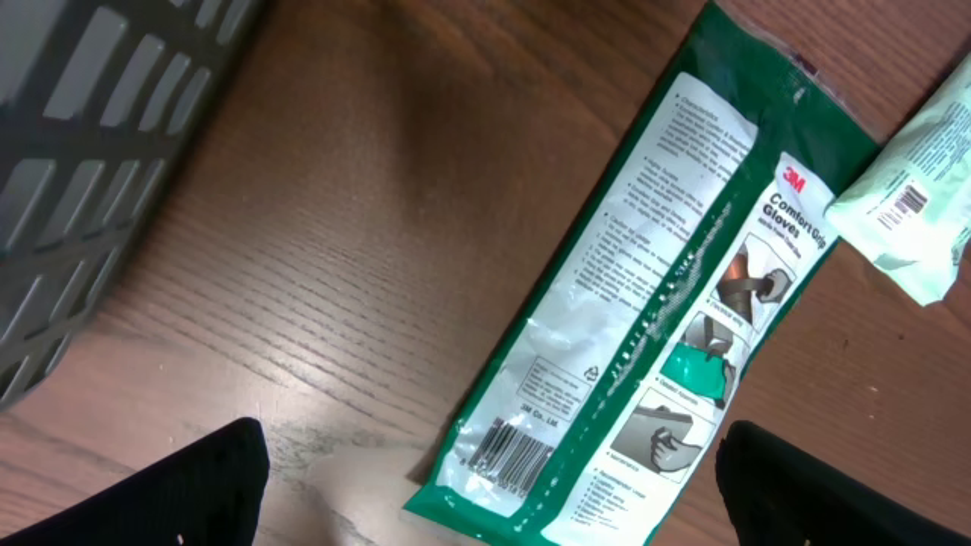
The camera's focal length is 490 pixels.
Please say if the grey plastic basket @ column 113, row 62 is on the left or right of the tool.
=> Left
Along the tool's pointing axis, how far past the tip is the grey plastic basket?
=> ~52 mm
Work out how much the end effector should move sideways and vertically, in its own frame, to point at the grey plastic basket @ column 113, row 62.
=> Left 87 mm and up 66 mm
